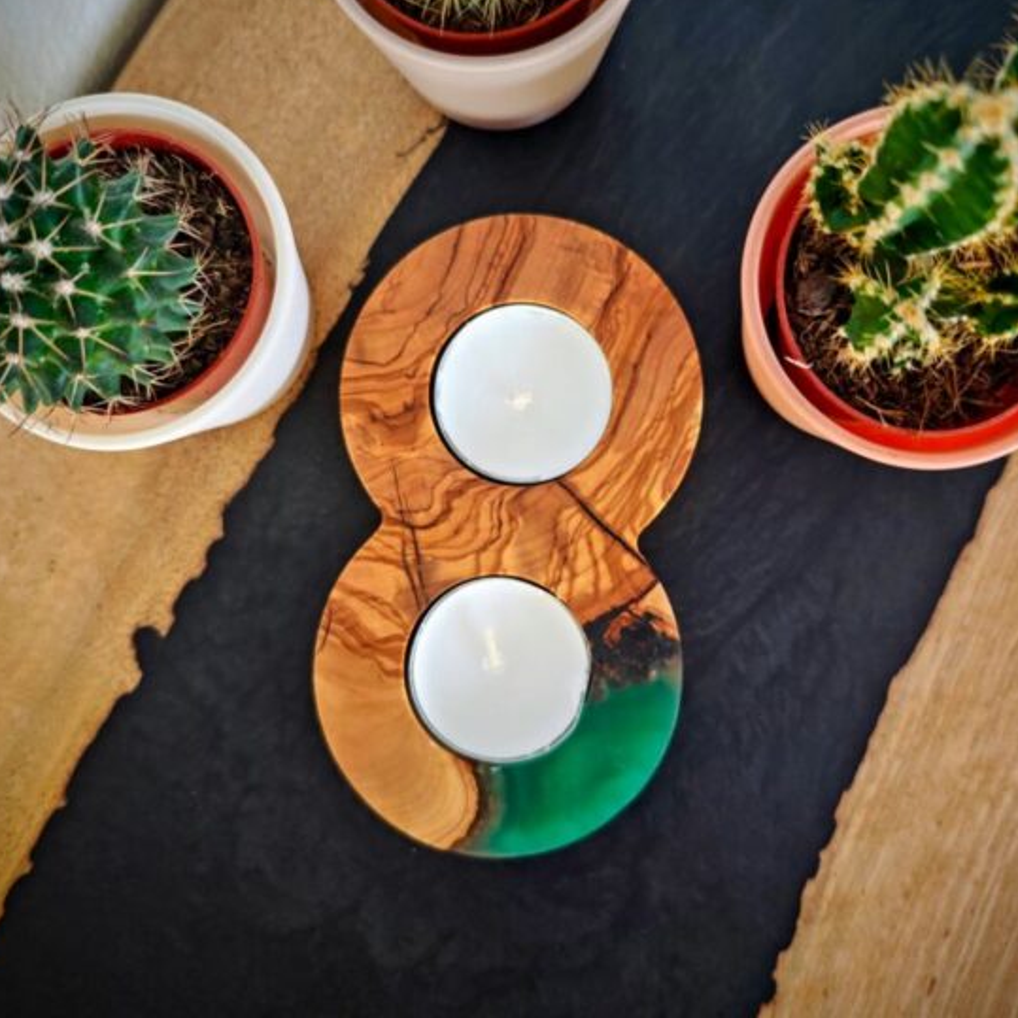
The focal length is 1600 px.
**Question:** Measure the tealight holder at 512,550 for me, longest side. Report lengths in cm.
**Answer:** roughly 13.4 centimeters

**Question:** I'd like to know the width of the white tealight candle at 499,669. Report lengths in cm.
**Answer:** roughly 3.8 centimeters

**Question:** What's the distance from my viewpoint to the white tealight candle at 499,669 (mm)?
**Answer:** roughly 333 millimeters

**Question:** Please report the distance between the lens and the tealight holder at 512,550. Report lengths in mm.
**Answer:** roughly 334 millimeters

